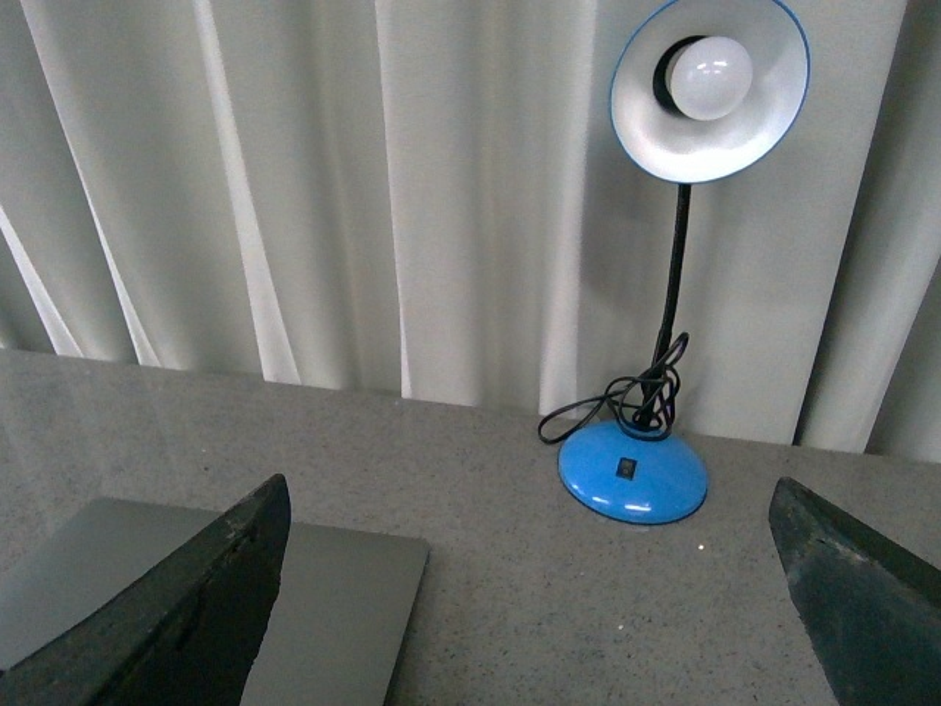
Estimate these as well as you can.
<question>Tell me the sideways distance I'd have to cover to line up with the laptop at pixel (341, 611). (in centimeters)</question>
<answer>10.1 left</answer>
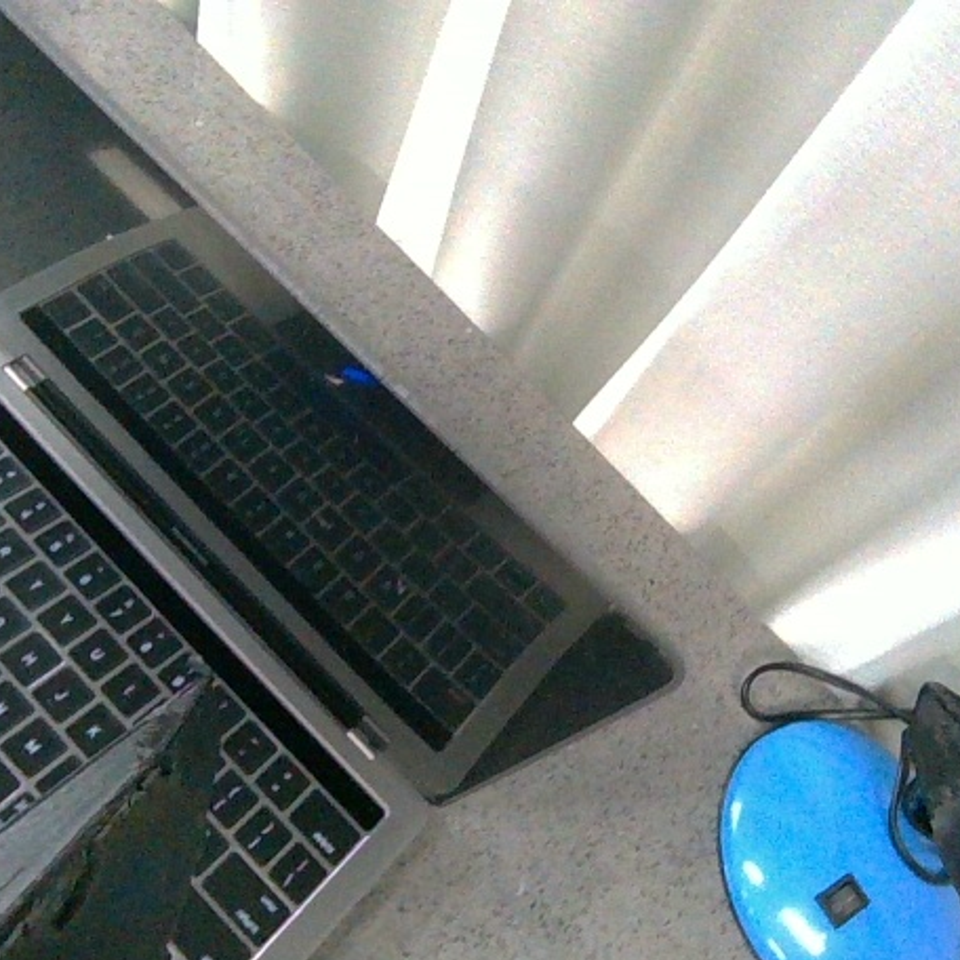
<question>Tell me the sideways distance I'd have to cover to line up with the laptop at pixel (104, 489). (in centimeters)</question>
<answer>17.0 left</answer>
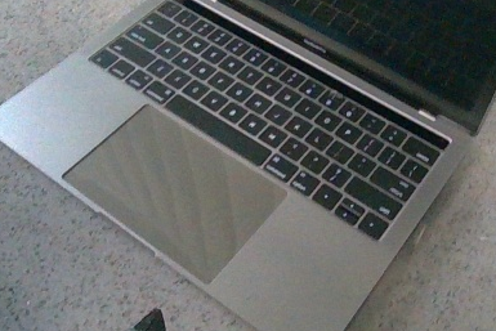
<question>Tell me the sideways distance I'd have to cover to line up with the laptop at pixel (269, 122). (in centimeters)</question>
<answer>5.1 left</answer>
